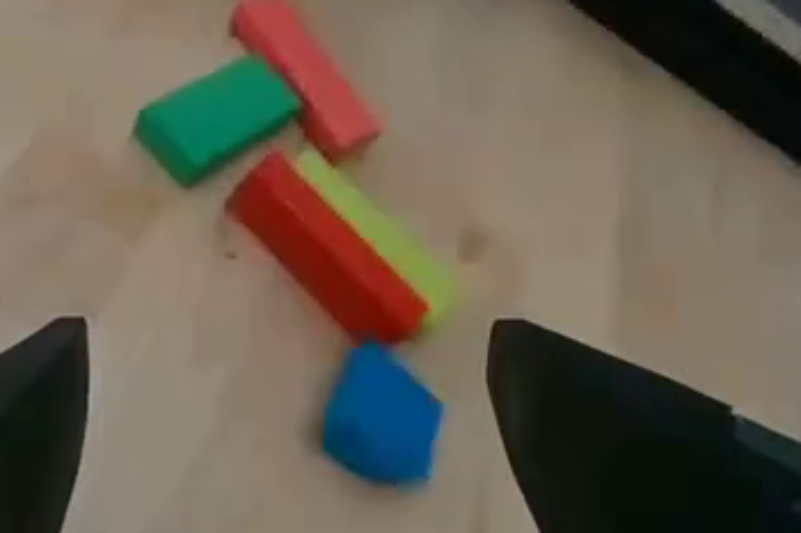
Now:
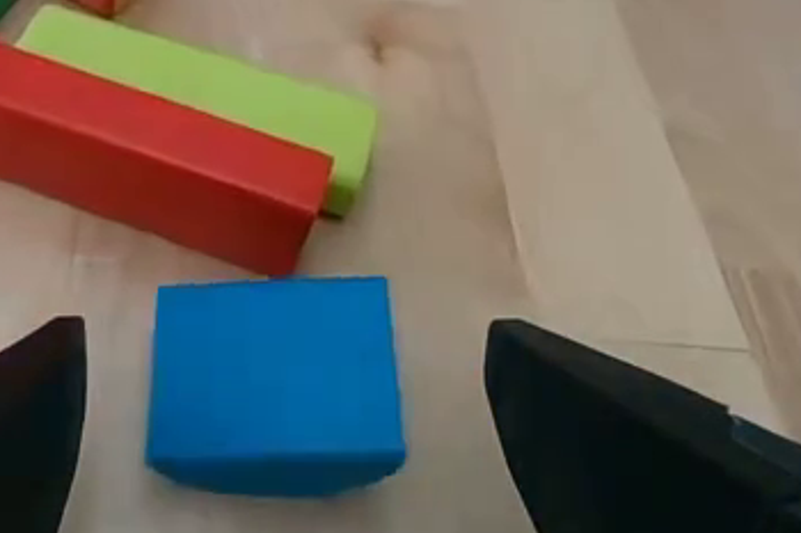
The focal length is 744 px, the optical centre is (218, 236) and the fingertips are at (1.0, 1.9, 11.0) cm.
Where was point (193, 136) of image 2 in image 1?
[366, 263]
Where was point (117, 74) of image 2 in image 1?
[335, 208]
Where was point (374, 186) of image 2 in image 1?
[437, 328]
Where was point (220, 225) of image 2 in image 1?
[357, 313]
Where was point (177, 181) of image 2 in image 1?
[348, 282]
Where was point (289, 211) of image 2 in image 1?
[395, 322]
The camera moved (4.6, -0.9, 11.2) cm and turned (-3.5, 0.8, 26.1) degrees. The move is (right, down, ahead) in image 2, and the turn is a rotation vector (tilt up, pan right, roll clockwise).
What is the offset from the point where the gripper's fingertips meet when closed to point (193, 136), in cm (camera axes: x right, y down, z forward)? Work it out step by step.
In image 1: (366, 263)
Lens distortion: small
With the camera's turn undone = (366, 263) rotated by (3.5, -0.8, -26.1) degrees = (343, 154)
Shift in x = 343 − 193 = 150 px
Pixels from centre = 343 − 218 = 125 px
Depth = (focal length × move right − pixels from centre × move ahead) ÷ shift = (744 × 4.6 − 125 × 11.2) ÷ 150 = (3422.4 − 1400) ÷ 150 = 2022.4 ÷ 150 = 13.5 cm
Right of the camera = (x − centre x) × depth ÷ focal length = (193 − 218) × 13.5 ÷ 744 = -0.5 cm
Down from the camera = (y − centre y) × depth ÷ focal length = (136 − 236) × 13.5 ÷ 744 = -1.8 cm
From the fingertips = (right, down, depth) − fingertips = (-0.5, -1.8, 13.5) − (1.0, 1.9, 11.0) = (-1.5, -3.7, 2.5) cm
If I closed now, would that point be between the fingertips? no
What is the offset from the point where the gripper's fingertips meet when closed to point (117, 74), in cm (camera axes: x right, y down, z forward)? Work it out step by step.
In image 1: (335, 208)
Lens distortion: small
With the camera's turn undone = (335, 208) rotated by (3.5, -0.8, -26.1) degrees = (291, 117)
Shift in x = 291 − 117 = 174 px
Pixels from centre = 291 − 218 = 73 px
Depth = (focal length × move right − pixels from centre × move ahead) ÷ shift = (744 × 4.6 − 73 × 11.2) ÷ 174 = (3422.4 − 817.6) ÷ 174 = 2604.8 ÷ 174 = 15.0 cm
Right of the camera = (x − centre x) × depth ÷ focal length = (117 − 218) × 15.0 ÷ 744 = -2.0 cm
Down from the camera = (y − centre y) × depth ÷ focal length = (74 − 236) × 15.0 ÷ 744 = -3.3 cm
From the fingertips = (right, down, depth) − fingertips = (-2.0, -3.3, 15.0) − (1.0, 1.9, 11.0) = (-3.0, -5.2, 4.0) cm
If I closed now, would that point be between the fingertips? no
